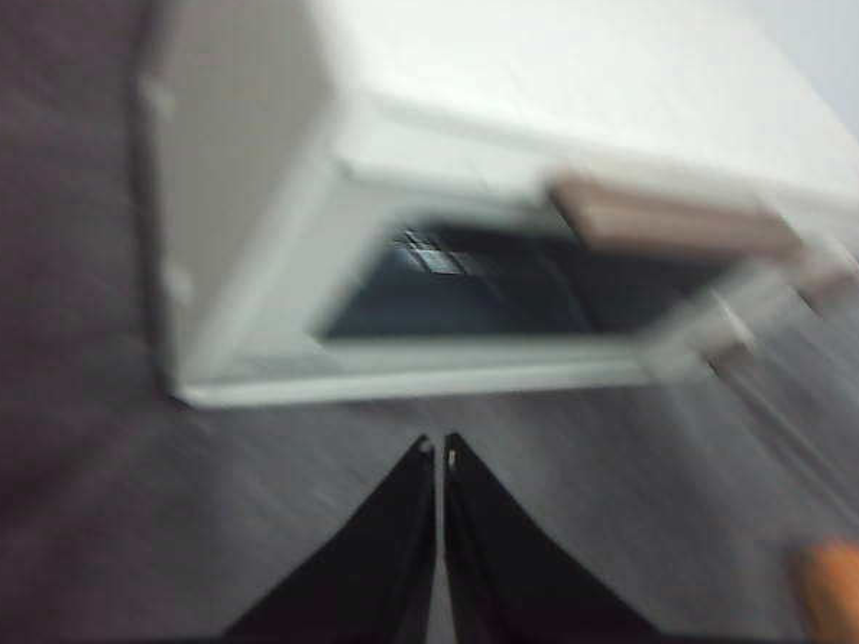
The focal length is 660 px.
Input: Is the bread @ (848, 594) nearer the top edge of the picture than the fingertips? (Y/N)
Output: N.
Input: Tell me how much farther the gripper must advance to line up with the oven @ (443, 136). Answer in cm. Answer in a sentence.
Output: The remaining forward travel before the fingers are even with the oven @ (443, 136) is 9.1 centimeters.
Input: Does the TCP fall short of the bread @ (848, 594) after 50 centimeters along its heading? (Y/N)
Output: N
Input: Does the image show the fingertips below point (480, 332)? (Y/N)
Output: Y.
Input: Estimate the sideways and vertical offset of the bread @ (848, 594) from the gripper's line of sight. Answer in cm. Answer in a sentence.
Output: To face the bread @ (848, 594) head-on, the hand should translate 26.3 centimeters to the right and 25.8 centimeters down.
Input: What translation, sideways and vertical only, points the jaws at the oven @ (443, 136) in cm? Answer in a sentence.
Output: The sideways and vertical offset from the gripper's axis to the oven @ (443, 136) is 0.0 centimeters to the left and 4.8 centimeters up.
